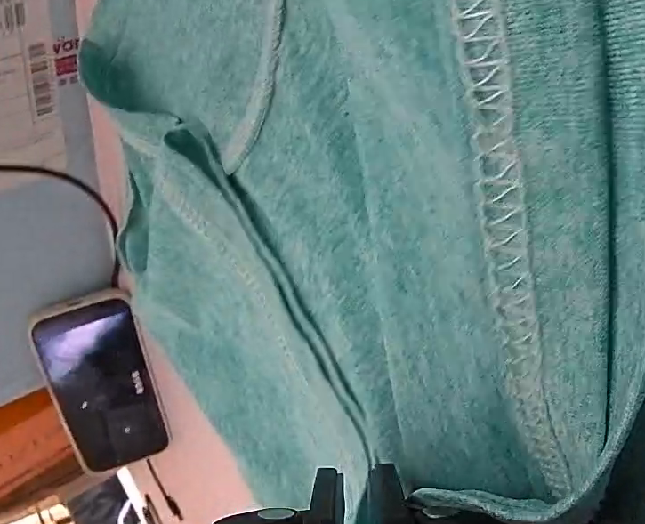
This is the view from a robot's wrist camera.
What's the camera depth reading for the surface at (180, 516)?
Along the camera's viewing axis, the surface at (180, 516) is 64.1 cm out.
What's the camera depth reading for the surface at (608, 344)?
Along the camera's viewing axis, the surface at (608, 344) is 8.0 cm out.
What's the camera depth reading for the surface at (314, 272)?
Along the camera's viewing axis, the surface at (314, 272) is 17.1 cm out.
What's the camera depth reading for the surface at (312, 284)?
Along the camera's viewing axis, the surface at (312, 284) is 17.6 cm out.
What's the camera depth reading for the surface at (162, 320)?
Along the camera's viewing axis, the surface at (162, 320) is 28.0 cm out.
